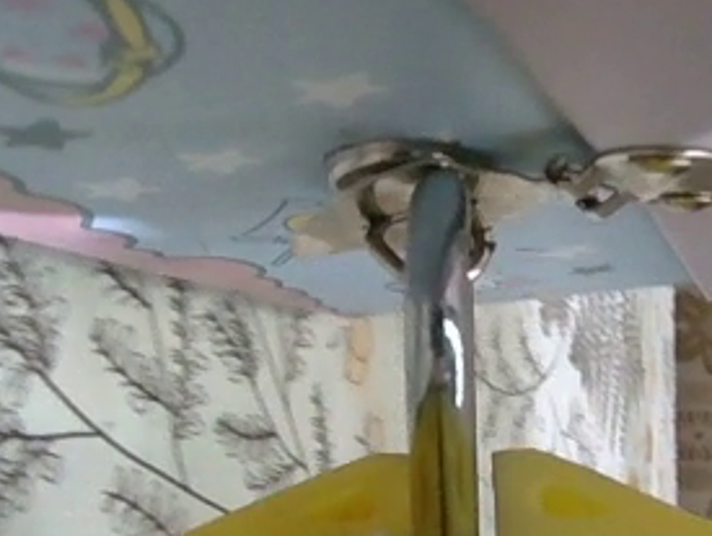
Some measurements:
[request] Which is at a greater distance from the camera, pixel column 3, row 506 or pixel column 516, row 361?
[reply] pixel column 516, row 361
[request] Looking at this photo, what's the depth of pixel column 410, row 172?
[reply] 0.080 m
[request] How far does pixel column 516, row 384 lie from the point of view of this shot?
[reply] 0.295 m
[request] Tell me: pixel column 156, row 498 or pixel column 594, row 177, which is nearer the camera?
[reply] pixel column 594, row 177
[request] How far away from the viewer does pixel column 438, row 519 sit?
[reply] 0.075 m
